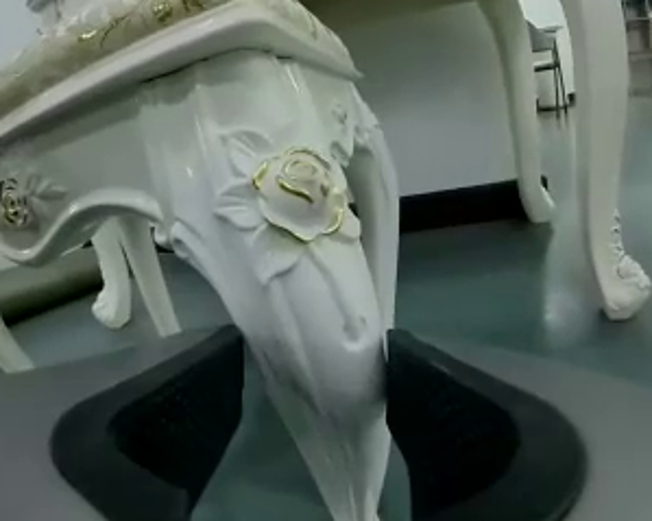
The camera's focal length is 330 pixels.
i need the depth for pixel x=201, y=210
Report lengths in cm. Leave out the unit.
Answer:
9
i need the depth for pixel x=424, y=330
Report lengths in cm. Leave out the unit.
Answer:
52
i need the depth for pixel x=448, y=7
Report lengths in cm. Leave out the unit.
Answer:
57
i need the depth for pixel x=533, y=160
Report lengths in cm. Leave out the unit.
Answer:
63
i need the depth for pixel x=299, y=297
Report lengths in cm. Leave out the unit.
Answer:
9
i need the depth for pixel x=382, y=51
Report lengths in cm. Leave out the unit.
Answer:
66
